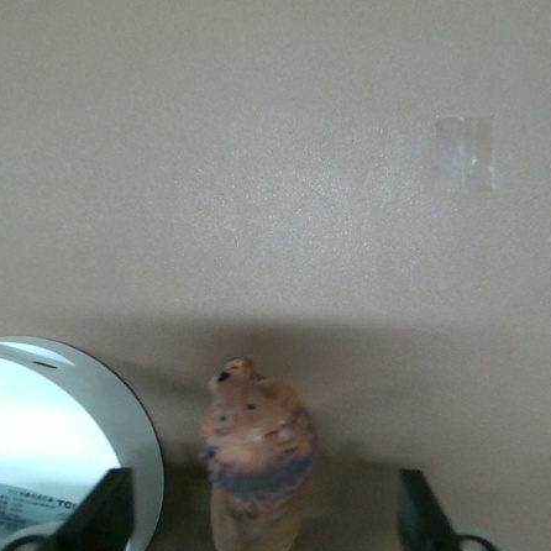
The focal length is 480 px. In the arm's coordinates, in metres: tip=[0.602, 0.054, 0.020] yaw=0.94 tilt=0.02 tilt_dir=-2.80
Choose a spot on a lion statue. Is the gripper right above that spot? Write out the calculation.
Lion statue: at (255, 462)
Spot straight below the gripper: (266, 482)
Error right in the picture ≈ 0.001 m
Error up in the picture ≈ 0.026 m
Picture right, in the arm's axes = (cos(yaw), sin(yaw)) = (cos(0.94), sin(0.94)) = (0.590, 0.808)
Picture up, in the arm's axes = (-sin(yaw), cos(yaw)) = (-0.808, 0.590)
Move = error right · picture right + error up · picture up = 0.001 · (0.590, 0.808) + 0.026 · (-0.808, 0.590) = (-0.020, 0.016) m
Target = tip + move = (0.602, 0.054) + (-0.020, 0.016) = (0.582, 0.070) m
Length of the move = √((-0.020)² + 0.016²) = 0.026 m
Lined up (within 0.02 m)? 0.026 ≥ 0.02, so no
